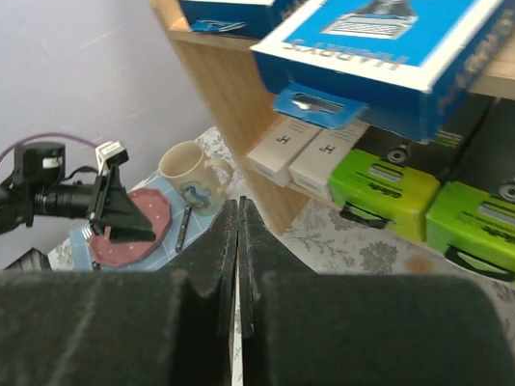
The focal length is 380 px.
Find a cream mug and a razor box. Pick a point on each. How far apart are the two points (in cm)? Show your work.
Cream mug: at (178, 161), depth: about 75.0 cm
Razor box: at (387, 50), depth: about 19.1 cm
Gap in the image plane: about 20.8 cm
Depth gap = 75.0 - 19.1 = 55.9 cm
Total distance = sqrt(gap in the image plane^2 + depth gap^2) = sqrt(20.8^2 + 55.9^2) = 59.6 cm
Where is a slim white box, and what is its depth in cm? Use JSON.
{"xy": [271, 158], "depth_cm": 47.5}
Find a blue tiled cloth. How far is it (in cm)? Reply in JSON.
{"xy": [163, 253], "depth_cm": 75.6}
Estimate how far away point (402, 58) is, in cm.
18.3
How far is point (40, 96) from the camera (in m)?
0.765
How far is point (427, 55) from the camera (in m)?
0.178
